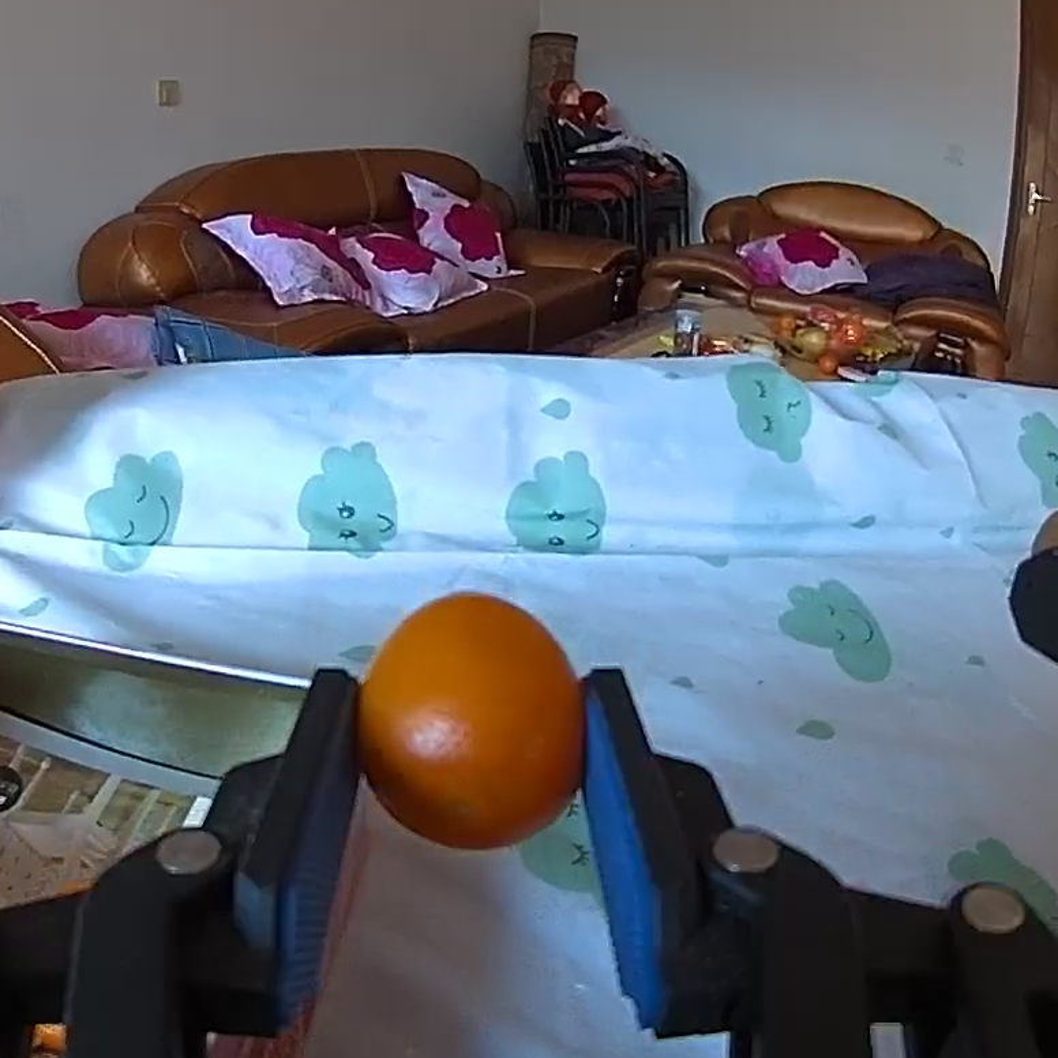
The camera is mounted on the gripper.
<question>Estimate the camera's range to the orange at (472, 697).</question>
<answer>~10.7 cm</answer>
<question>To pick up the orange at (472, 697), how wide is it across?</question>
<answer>~3.0 cm</answer>
